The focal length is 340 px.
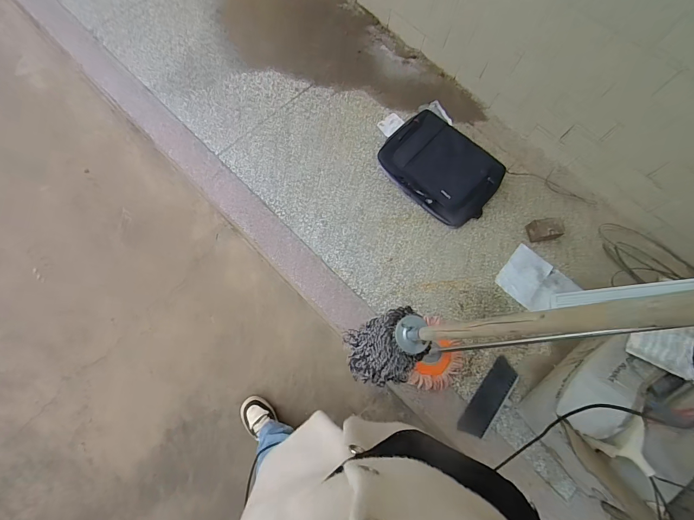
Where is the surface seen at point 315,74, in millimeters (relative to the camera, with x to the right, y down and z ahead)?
(-141, -828, 1521)

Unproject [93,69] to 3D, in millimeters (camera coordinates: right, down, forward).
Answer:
(-1050, -789, 1412)

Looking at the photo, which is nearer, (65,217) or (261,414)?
(261,414)

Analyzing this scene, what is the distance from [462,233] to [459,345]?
40.9 centimetres

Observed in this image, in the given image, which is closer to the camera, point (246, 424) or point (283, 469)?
point (283, 469)

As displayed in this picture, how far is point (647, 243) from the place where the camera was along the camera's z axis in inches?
49.03

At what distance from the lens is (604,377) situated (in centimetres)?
92.2

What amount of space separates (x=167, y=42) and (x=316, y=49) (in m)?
0.623

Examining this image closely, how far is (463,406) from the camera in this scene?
1.076 meters

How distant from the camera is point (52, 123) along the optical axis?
4.583 ft

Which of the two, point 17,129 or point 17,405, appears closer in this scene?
point 17,405

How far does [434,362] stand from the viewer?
107.5cm

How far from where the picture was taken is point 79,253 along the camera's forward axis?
135.0cm

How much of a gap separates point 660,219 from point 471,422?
0.947m

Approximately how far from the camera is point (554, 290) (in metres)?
1.175

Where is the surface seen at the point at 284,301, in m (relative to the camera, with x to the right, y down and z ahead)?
(-0.233, 0.158, 1.282)

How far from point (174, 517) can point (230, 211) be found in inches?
39.60

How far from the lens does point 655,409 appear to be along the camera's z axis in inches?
35.97

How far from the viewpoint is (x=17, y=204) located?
133.3 centimetres

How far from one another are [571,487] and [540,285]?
61.3cm

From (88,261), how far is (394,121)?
134.1 cm

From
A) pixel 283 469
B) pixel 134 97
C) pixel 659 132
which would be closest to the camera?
pixel 283 469

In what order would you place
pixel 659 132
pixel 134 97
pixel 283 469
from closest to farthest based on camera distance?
1. pixel 283 469
2. pixel 659 132
3. pixel 134 97
